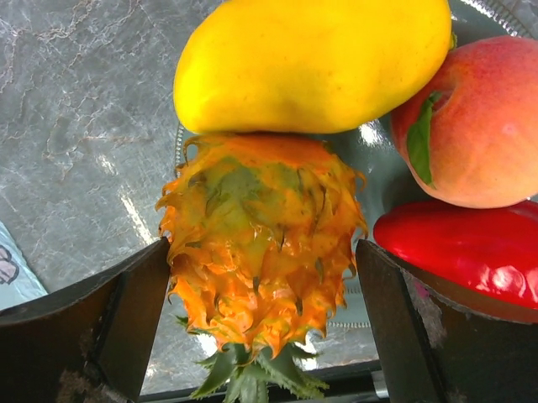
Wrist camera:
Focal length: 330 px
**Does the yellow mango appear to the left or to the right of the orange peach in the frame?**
left

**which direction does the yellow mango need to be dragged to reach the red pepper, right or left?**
right

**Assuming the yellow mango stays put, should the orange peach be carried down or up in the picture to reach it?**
up

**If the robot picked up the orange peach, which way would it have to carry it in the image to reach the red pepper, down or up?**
down

